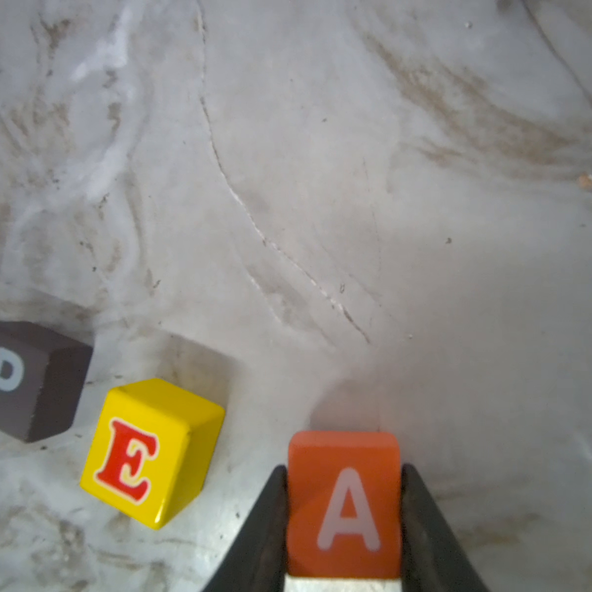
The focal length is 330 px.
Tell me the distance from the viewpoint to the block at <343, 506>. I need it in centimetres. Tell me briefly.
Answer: Estimated at 8.4cm.
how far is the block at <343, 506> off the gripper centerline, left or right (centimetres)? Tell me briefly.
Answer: Around 0.1cm left.
